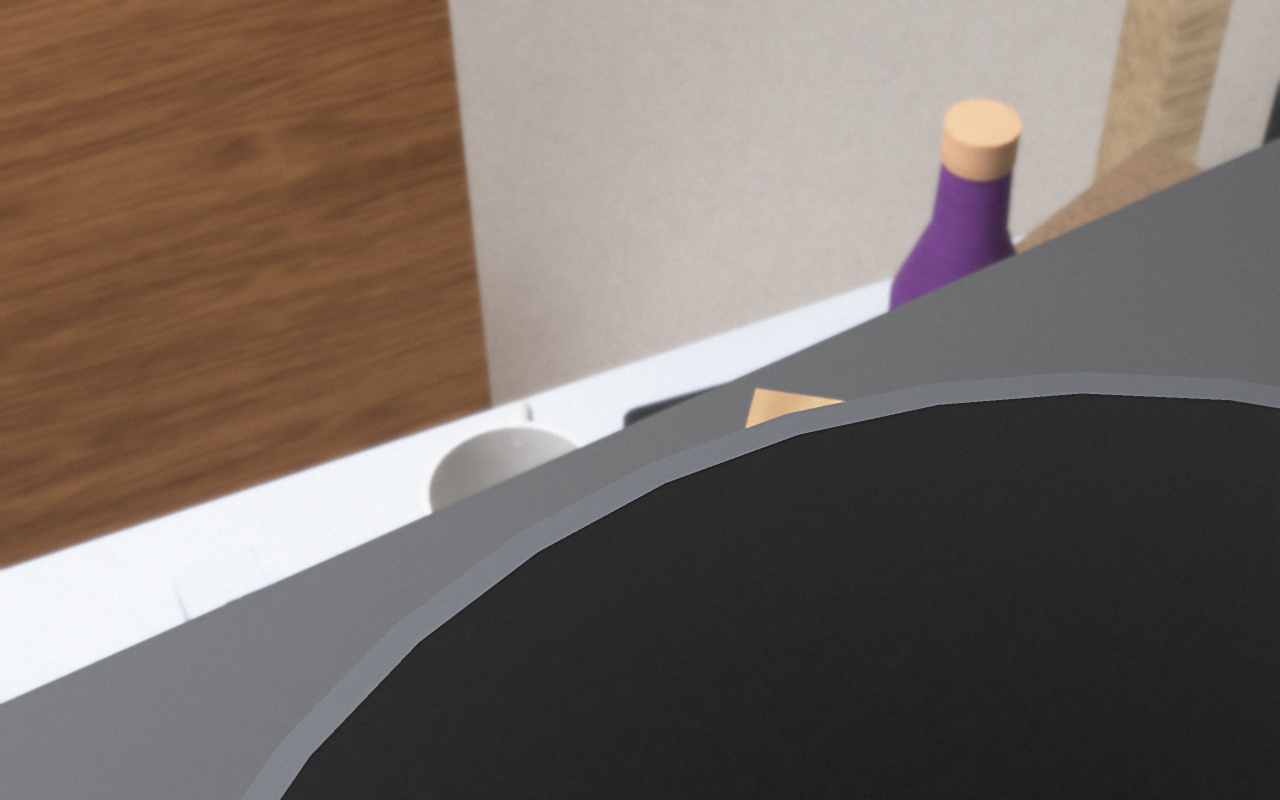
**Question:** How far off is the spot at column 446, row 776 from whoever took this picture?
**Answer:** In this image, the depth of the spot at column 446, row 776 is roughly 0.18 m.

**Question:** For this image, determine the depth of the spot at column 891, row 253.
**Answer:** The distance between the lens and the spot at column 891, row 253 is 2.29 m.

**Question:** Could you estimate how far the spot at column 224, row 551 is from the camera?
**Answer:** The z-distance from the camera to the spot at column 224, row 551 is 0.91 m.

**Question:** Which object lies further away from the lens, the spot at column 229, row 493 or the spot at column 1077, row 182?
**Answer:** Given the spot at column 229, row 493 and the spot at column 1077, row 182, the farther one from the lens is the spot at column 1077, row 182.

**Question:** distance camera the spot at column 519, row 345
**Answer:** From where the picture was taken, the spot at column 519, row 345 is about 2.19 m away.

